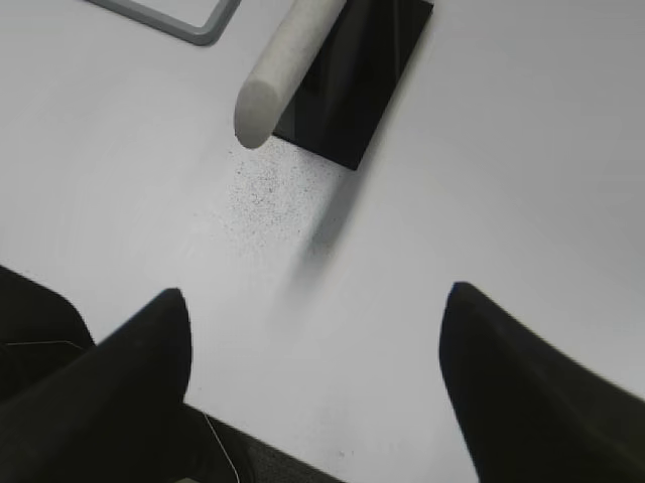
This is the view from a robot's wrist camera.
### Identify the one closer to the camera: pixel (398, 293) or pixel (87, 370).
pixel (87, 370)

### In terms of distance to the camera, which is greater: pixel (8, 63) or pixel (15, 429)?
pixel (8, 63)

### Is it pixel (535, 450) or pixel (235, 315) that's farther from the camera?
pixel (235, 315)

### Pixel (605, 373) is how far from the camera in meters?
0.313m

### Distance of pixel (87, 370) relative to pixel (398, 293) in meters?
0.256m

### If you stretched a string from pixel (8, 63) straight to pixel (605, 373), how long would it be in meters?
0.449m

